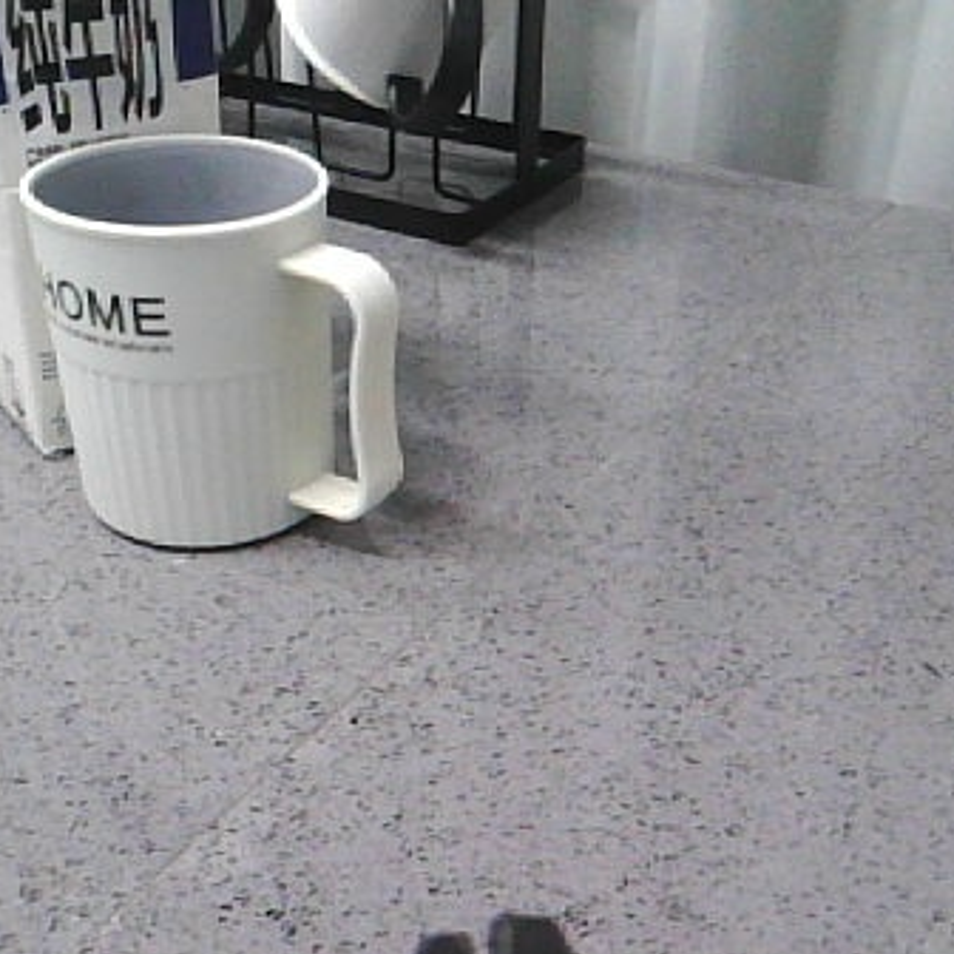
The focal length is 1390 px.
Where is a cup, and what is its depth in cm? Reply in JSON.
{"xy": [194, 276], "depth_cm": 34.0}
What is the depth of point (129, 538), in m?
0.400
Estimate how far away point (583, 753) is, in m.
0.329
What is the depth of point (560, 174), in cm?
65.1
